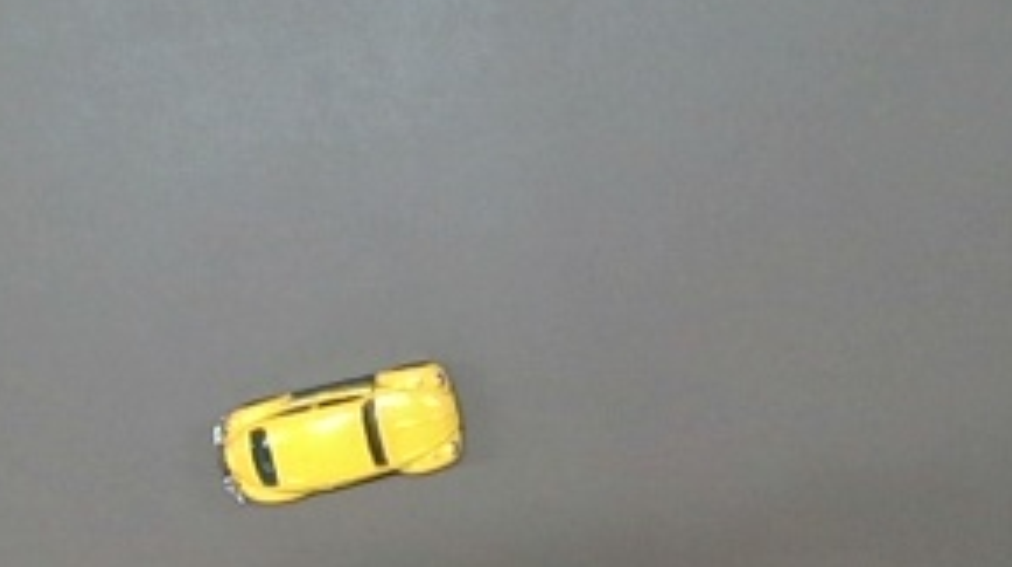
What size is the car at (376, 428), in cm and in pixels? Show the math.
True size ~ 10.9 cm
Edges: (221, 462), (460, 410)
Size in pixels = sqrt((460 - 221)**2 + (462 - 410)**2) = 245 px
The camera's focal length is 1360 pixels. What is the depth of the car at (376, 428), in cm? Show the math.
Distance from the camera = focal length * true size / size in pixels = 1360 * 10.9 / 245 = 60.5 cm
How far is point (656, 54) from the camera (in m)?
0.59
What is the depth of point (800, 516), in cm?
62.6
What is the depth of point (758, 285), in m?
0.61
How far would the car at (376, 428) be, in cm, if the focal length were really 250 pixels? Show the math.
Distance from the camera = focal length * true size / size in pixels = 250 * 10.9 / 245 = 11.1 cm
